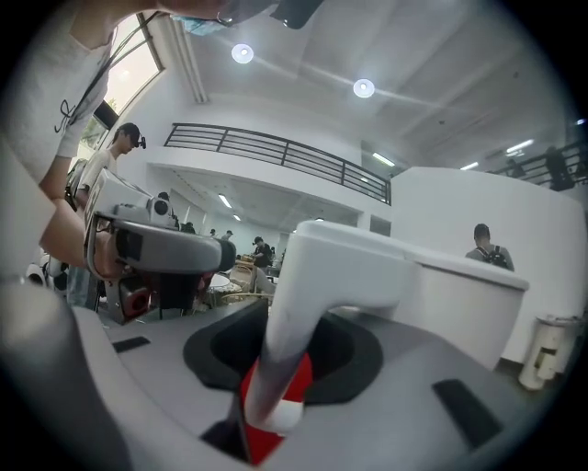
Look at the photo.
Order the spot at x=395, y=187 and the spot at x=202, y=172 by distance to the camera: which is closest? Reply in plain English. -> Of the spot at x=202, y=172 and the spot at x=395, y=187, the one nearer the lens is the spot at x=202, y=172.
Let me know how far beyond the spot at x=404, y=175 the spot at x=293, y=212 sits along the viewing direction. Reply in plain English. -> How much farther the spot at x=293, y=212 is than the spot at x=404, y=175 from the camera: 1.81 meters.
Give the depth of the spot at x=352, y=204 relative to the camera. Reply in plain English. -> The distance between the lens and the spot at x=352, y=204 is 2.91 meters.
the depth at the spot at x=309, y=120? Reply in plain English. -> The camera's distance to the spot at x=309, y=120 comes out to 3.14 meters.
